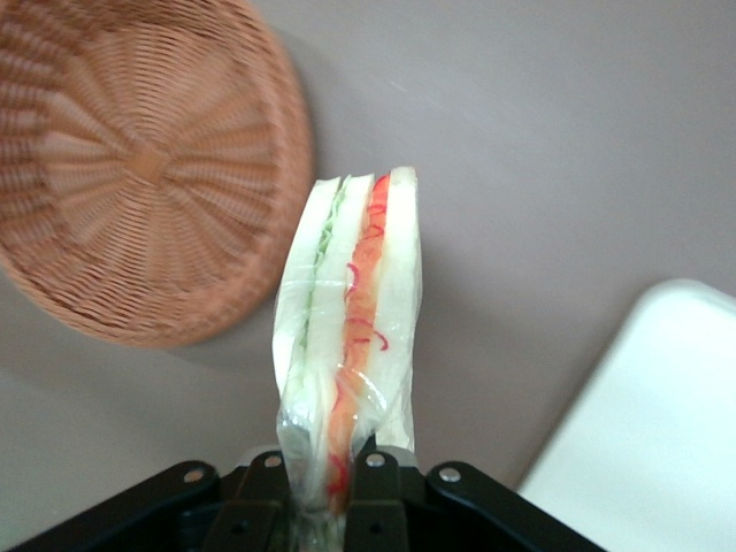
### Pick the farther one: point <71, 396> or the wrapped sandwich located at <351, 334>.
point <71, 396>

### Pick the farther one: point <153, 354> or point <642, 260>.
point <153, 354>

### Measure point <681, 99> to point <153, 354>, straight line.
19.2 inches

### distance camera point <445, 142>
13.7 inches

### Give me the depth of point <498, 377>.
14.9 inches

